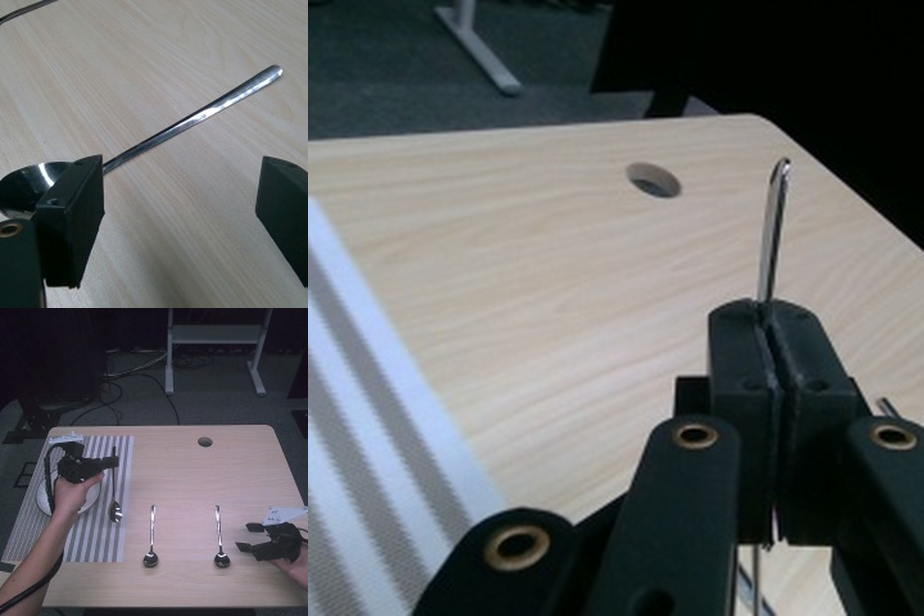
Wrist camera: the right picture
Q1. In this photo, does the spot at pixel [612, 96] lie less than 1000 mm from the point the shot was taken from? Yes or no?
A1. No.

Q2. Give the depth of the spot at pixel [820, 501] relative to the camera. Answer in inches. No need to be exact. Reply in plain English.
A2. In this image, the depth of the spot at pixel [820, 501] is roughly 3 in.

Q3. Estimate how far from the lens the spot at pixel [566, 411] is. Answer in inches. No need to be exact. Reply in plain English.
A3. The distance from the camera to the spot at pixel [566, 411] is 12 in.

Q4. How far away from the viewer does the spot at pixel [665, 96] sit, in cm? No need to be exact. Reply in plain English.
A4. In camera coordinates, the spot at pixel [665, 96] has a depth of 173 cm.

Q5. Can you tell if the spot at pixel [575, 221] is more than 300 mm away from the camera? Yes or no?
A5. Yes.

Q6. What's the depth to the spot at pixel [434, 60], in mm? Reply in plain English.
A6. From where the picture was taken, the spot at pixel [434, 60] is about 1843 mm away.

